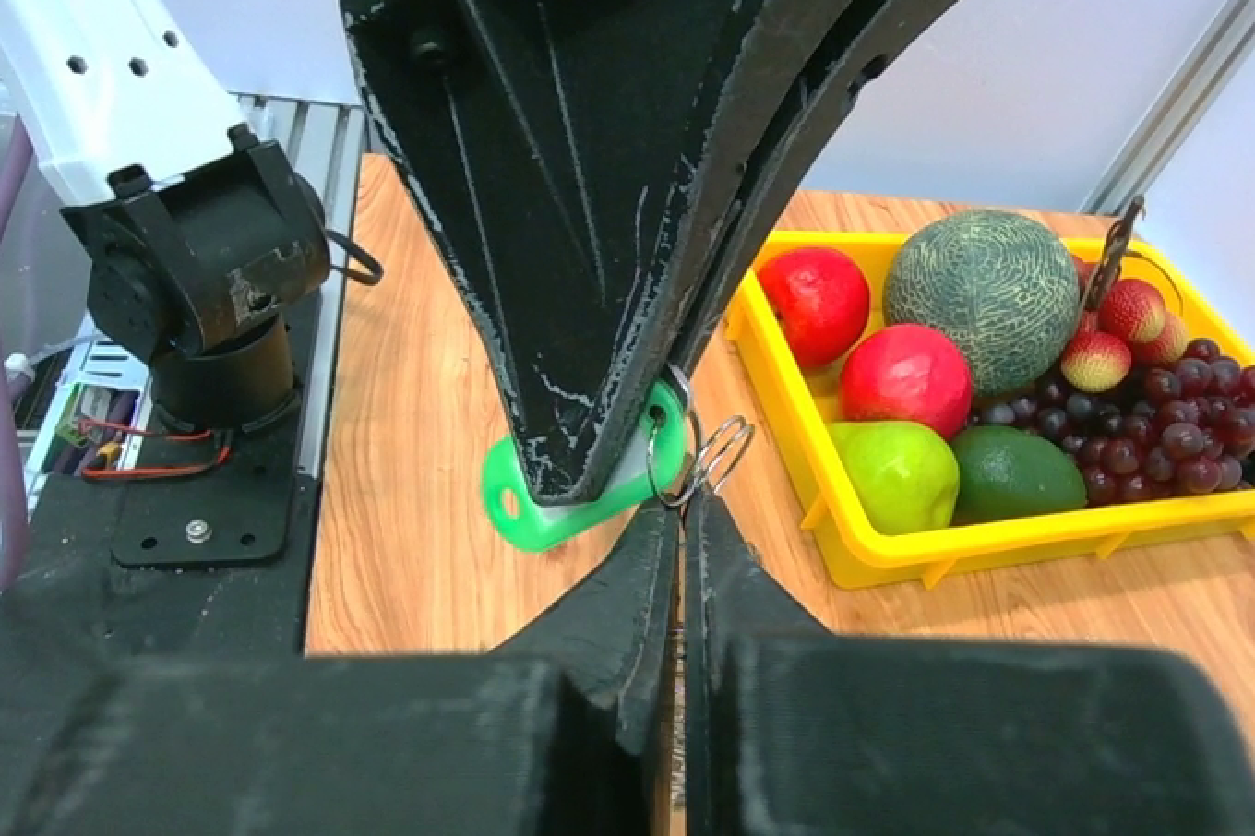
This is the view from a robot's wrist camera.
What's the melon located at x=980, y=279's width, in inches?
5 inches

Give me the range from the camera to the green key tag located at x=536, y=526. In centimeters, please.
14 centimeters

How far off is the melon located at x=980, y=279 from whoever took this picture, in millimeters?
464 millimeters

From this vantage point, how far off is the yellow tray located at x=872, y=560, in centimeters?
38 centimeters

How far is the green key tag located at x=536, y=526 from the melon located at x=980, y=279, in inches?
16 inches

